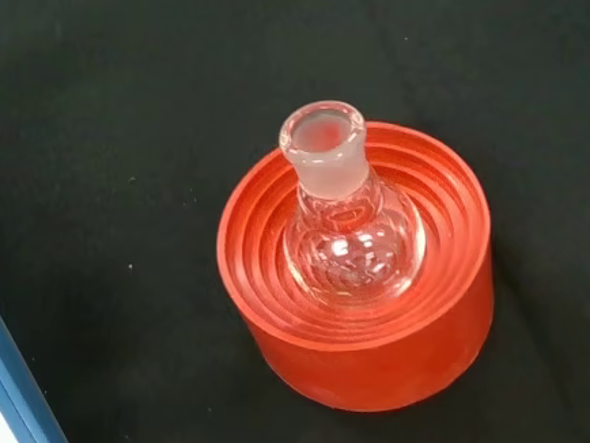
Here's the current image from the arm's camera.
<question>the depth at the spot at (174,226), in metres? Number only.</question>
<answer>0.362</answer>
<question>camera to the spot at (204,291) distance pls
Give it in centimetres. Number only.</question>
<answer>34.2</answer>
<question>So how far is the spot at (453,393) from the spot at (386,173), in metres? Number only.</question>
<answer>0.082</answer>
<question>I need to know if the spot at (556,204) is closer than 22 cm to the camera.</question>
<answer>nope</answer>
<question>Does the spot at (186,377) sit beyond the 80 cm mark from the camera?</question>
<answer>nope</answer>
